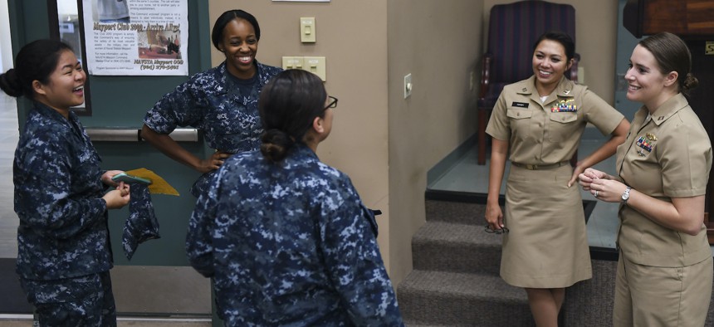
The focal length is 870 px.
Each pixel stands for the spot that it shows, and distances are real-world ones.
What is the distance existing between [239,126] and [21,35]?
1.32 m

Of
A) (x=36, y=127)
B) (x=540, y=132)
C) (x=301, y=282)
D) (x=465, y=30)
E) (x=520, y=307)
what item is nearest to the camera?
(x=301, y=282)

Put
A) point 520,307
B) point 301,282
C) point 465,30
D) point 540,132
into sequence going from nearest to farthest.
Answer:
point 301,282
point 540,132
point 520,307
point 465,30

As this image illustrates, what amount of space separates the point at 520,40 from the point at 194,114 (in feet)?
8.82

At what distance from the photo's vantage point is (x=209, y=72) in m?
3.27

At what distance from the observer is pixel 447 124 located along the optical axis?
15.8 ft

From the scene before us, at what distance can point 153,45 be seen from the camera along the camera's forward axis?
3904 millimetres

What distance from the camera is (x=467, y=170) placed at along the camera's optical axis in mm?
4848

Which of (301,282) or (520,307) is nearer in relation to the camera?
(301,282)

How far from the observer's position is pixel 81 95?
2.75 metres

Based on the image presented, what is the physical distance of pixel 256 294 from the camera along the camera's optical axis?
6.59 ft

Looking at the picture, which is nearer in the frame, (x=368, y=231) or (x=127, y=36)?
(x=368, y=231)

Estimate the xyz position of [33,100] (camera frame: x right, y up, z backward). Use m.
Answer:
(-0.99, 0.19, -2.66)

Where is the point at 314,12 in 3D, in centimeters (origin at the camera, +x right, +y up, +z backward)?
(-18, 64, -365)

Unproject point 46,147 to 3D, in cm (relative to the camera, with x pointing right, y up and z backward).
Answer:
(-91, 5, -254)

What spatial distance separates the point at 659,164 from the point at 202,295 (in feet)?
8.34

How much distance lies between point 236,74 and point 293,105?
1341 mm

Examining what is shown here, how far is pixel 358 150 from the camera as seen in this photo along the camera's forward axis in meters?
3.77

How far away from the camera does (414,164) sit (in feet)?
13.7

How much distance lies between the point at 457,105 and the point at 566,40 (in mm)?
1867

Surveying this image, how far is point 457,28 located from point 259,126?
2085 mm

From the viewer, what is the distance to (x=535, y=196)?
334 cm

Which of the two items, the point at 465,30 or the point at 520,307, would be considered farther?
the point at 465,30
